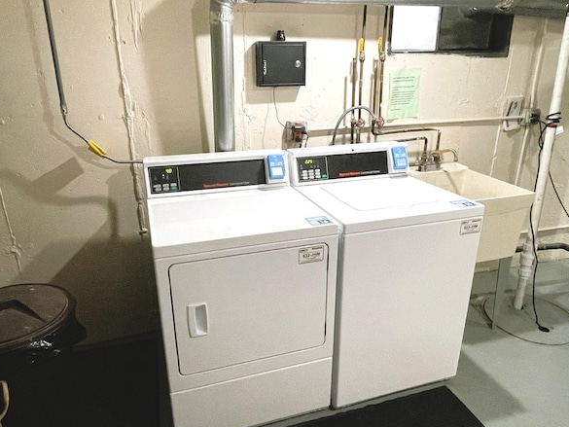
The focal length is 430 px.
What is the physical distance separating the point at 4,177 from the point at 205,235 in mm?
1139

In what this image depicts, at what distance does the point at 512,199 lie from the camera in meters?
2.12

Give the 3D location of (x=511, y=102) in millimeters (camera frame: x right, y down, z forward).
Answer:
(1407, -688, 2669)

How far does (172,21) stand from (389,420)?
78.9 inches

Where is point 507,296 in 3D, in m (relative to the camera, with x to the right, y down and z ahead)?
(1.43, 0.53, 2.75)

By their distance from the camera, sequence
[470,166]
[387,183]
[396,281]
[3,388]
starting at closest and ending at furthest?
1. [3,388]
2. [396,281]
3. [387,183]
4. [470,166]

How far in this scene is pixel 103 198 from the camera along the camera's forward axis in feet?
6.87

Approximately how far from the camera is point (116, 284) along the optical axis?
2.26m

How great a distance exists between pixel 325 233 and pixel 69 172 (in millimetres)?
1282

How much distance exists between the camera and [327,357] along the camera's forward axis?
1751 mm

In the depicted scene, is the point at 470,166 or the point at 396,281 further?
the point at 470,166

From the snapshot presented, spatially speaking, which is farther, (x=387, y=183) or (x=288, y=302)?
(x=387, y=183)

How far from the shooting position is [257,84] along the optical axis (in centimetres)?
214

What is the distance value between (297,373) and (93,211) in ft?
4.10

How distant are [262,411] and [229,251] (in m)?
0.75

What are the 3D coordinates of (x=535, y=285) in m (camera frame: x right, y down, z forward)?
(1.69, 0.49, 2.89)

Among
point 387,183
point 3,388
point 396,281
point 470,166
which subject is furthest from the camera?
point 470,166

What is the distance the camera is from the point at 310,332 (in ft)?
5.48

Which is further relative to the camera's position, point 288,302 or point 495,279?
point 495,279

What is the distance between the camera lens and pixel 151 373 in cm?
209

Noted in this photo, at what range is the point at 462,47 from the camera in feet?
8.26

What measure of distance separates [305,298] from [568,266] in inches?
98.6

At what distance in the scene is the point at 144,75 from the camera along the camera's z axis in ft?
6.48
